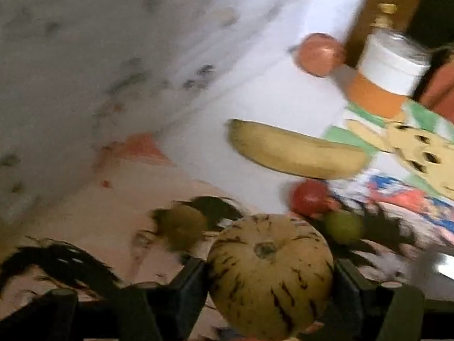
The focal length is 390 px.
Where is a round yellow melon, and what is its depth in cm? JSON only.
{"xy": [269, 263], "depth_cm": 13.1}
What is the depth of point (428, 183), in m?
0.431
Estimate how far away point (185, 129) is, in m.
0.345
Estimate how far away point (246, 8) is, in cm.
30.1
